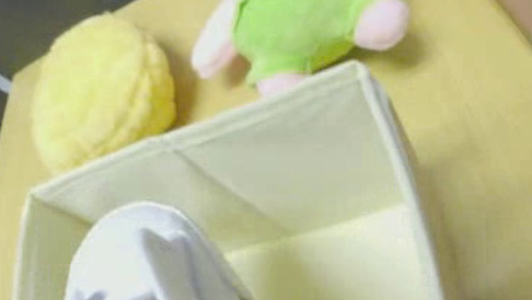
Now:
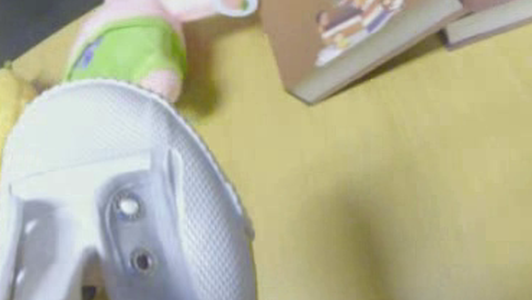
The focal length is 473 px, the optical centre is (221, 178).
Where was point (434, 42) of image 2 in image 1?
out of view
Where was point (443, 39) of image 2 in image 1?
out of view
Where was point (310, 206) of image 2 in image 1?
out of view
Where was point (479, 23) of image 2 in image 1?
out of view
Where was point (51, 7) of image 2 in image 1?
out of view
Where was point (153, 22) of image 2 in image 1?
out of view
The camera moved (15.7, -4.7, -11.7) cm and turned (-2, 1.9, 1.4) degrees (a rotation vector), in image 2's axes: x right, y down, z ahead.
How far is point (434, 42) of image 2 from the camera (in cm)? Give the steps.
Same point in image 1: out of view, so can't triangulate
Estimated depth ≈ 37.4 cm
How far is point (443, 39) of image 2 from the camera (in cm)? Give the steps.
Same point in image 1: out of view, so can't triangulate
Estimated depth ≈ 37.0 cm
